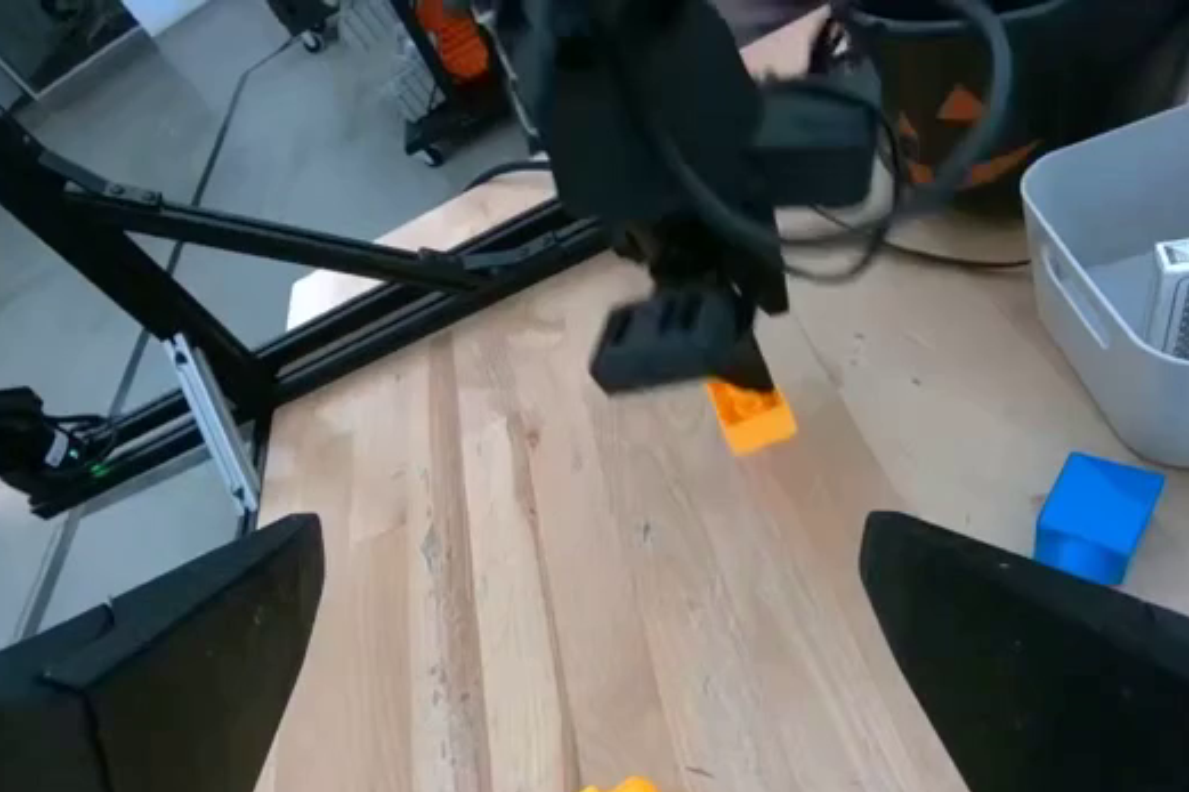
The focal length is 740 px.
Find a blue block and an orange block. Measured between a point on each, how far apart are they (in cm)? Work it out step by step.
Blue block: pixel (1105, 491), depth ≈ 28.9 cm
Orange block: pixel (756, 421), depth ≈ 35.4 cm
Gap in the image plane ≈ 12.1 cm
Depth gap = 35.4 − 28.9 = 6.5 cm
Straight-line distance = √(gap in the image plane² + depth gap²) = √(12.1² + 6.5²) = 13.7 cm
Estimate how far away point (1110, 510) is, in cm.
28.4
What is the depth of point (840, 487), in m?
0.374
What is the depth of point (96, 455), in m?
0.713
